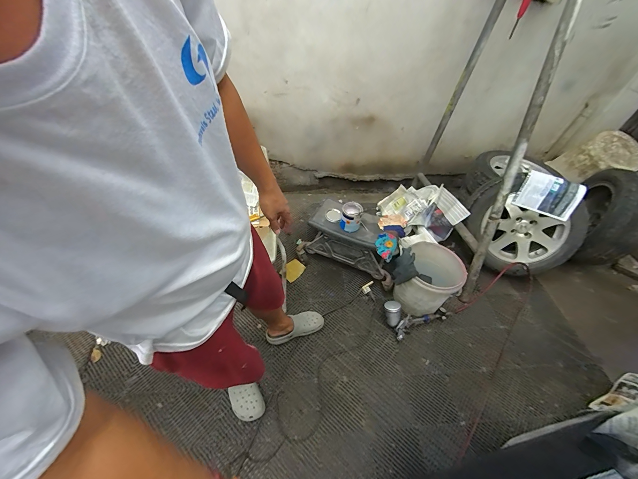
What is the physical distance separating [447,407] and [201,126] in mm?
1396

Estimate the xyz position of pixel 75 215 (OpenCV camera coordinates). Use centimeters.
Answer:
(-17.4, -1.7, 19.5)

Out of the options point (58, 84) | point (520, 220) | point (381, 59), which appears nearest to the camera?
point (58, 84)

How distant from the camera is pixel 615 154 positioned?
63.74 inches

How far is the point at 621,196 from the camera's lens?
145.2cm

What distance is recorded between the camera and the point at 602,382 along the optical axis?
4.083 ft

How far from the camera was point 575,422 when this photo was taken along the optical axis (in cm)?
84.7

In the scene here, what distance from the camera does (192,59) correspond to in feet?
0.823

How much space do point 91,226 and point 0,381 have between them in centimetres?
11.5

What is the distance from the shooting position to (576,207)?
1359 mm

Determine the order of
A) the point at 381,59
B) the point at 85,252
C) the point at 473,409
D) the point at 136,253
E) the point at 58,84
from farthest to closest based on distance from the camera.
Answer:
the point at 381,59 > the point at 473,409 > the point at 136,253 > the point at 85,252 > the point at 58,84

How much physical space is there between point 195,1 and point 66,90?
180mm

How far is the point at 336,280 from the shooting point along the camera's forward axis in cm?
158.1

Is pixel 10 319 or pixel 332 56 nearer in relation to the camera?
pixel 10 319

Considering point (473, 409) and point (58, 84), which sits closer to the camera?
point (58, 84)

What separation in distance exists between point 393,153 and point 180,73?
6.720 feet

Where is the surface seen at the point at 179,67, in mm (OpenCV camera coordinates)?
(-125, -154, 245)

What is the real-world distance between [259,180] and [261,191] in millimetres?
27

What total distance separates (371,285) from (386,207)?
2.017 feet

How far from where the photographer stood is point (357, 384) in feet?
3.976

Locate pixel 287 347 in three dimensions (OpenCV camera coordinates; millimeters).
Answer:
(-151, 516, 1295)

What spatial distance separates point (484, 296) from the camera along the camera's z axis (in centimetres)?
154.2

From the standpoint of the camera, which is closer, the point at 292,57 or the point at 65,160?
the point at 65,160
